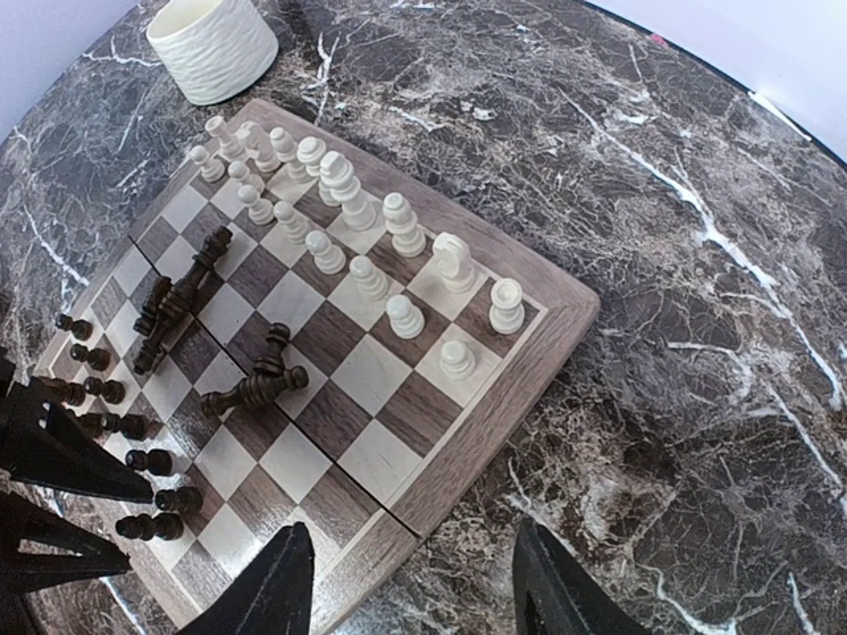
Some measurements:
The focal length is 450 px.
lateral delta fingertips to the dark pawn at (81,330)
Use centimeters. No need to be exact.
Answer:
left 23 cm
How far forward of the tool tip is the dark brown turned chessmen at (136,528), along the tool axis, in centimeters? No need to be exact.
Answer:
6 cm
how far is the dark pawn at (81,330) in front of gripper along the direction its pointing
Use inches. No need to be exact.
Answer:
7 in
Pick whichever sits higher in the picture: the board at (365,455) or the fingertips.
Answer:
the board at (365,455)
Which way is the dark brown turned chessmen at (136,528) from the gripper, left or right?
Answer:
left
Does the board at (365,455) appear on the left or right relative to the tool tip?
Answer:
left
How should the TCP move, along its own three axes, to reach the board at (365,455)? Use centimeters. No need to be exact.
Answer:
left 2 cm, down 6 cm, forward 10 cm
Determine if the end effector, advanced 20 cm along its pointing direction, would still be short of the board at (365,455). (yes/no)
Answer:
no
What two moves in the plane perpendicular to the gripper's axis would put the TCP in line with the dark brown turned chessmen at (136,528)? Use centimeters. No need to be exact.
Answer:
left 14 cm, down 9 cm
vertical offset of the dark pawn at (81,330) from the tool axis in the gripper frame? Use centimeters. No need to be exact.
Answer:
down 3 cm
